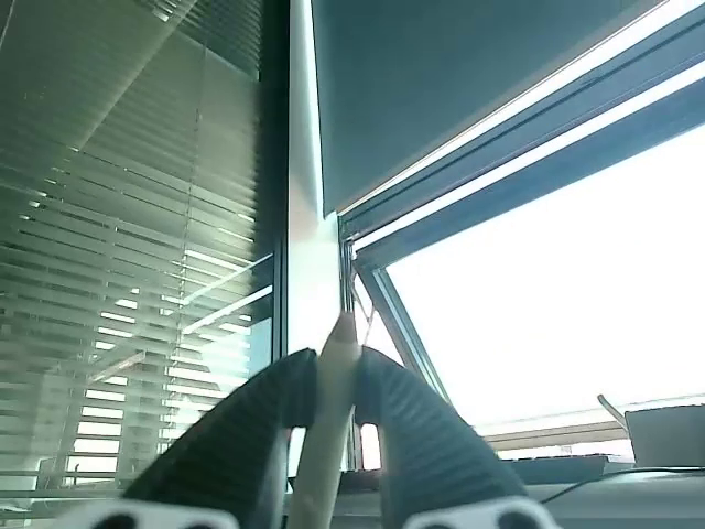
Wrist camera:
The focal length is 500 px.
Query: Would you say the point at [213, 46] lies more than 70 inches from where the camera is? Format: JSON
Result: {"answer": false}
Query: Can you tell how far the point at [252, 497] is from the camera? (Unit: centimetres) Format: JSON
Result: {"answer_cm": 7.9}
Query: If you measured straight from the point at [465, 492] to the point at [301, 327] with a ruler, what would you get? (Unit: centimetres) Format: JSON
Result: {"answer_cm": 99.6}
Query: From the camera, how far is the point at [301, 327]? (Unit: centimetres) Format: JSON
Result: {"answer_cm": 106.0}
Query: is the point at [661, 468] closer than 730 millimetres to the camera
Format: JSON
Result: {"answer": true}
